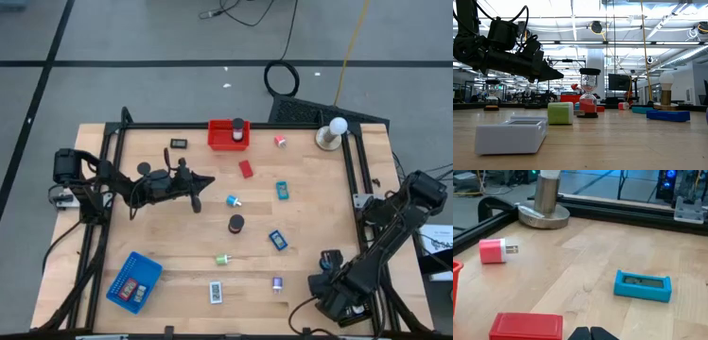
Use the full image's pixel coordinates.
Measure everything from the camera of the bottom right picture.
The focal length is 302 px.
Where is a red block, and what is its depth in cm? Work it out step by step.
Location: (526, 330)
Opposite edges: (490, 329), (561, 333)
Apparent size = √((561 - 490)² + (333 - 329)²) = 71 px
Physical size ≈ 6.0 cm
Depth = focal length × physical size / apparent size = 302 × 6.0 / 71 = 25.5 cm
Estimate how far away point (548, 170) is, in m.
0.496
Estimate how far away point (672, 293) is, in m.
0.343
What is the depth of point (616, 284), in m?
0.335
